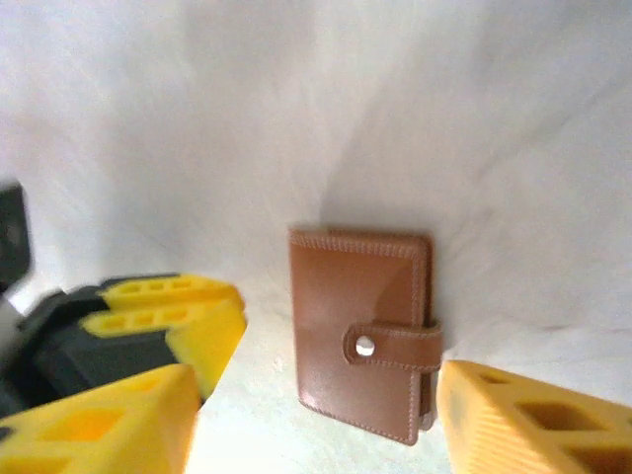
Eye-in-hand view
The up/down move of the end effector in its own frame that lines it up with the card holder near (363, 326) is 49 mm down.
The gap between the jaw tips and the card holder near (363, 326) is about 98 mm.
